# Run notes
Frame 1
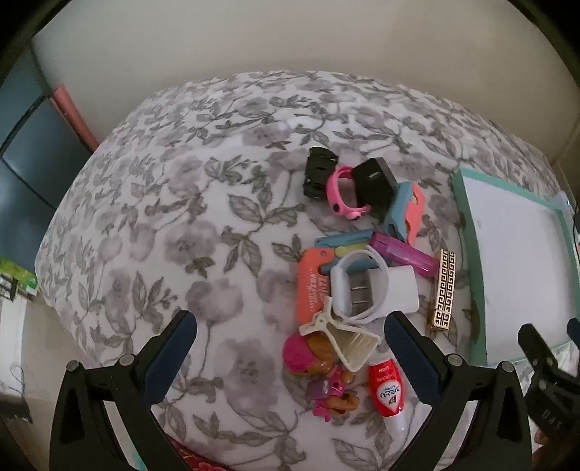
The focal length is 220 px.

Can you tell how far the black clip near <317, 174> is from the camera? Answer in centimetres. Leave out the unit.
22.7
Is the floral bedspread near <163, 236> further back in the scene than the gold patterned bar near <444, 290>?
Yes.
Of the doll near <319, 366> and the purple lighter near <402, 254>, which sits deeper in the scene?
purple lighter
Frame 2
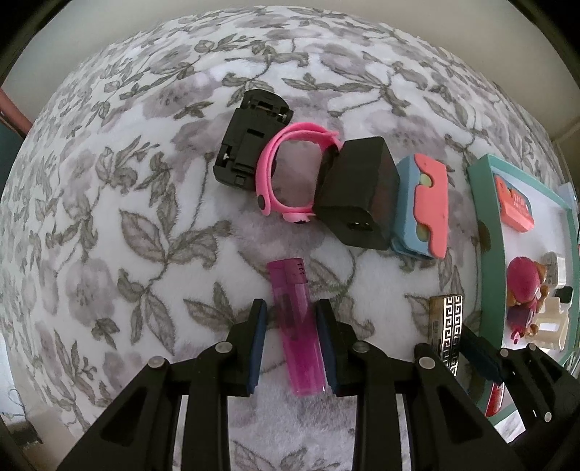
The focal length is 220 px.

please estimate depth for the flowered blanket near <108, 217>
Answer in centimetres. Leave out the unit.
13.5
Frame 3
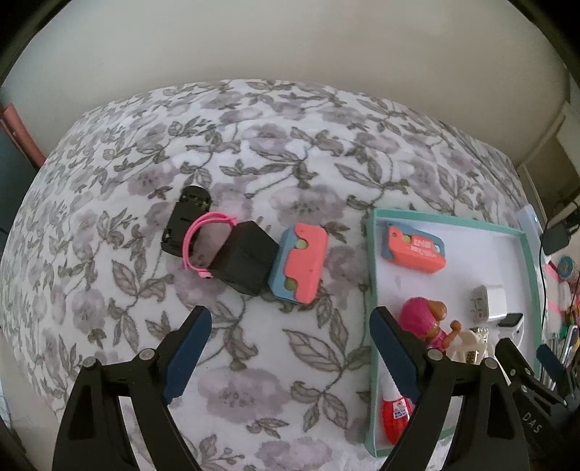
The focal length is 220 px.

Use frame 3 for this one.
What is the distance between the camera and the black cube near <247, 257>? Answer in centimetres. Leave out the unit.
17.4
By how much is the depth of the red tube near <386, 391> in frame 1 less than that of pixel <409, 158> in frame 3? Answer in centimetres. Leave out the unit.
12.5
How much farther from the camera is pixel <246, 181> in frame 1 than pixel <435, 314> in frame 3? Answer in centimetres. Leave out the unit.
12.0
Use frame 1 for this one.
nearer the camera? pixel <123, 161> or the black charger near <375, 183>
black charger near <375, 183>
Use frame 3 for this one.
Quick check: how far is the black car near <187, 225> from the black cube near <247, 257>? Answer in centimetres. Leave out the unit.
7.5
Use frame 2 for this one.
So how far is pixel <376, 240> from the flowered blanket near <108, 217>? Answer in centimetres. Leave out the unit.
19.4
